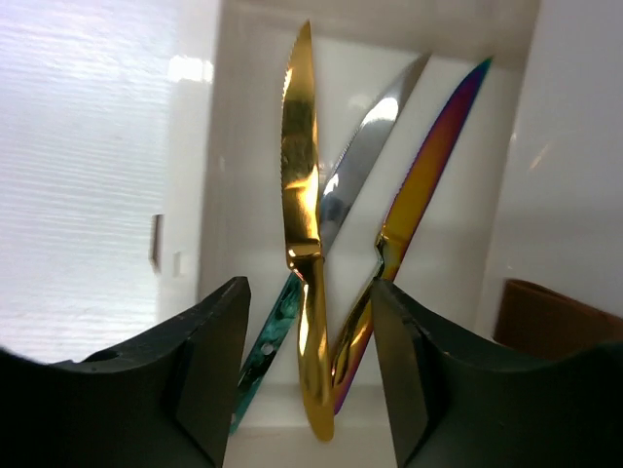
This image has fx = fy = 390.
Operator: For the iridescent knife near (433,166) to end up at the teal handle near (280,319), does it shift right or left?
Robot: Left.
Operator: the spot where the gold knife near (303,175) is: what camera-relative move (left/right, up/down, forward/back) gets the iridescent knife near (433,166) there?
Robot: Left by 7.2 centimetres, down by 0.7 centimetres, back by 0.9 centimetres.
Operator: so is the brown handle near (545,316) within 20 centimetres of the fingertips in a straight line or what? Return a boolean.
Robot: True
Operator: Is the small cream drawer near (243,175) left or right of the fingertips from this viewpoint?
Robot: Left.
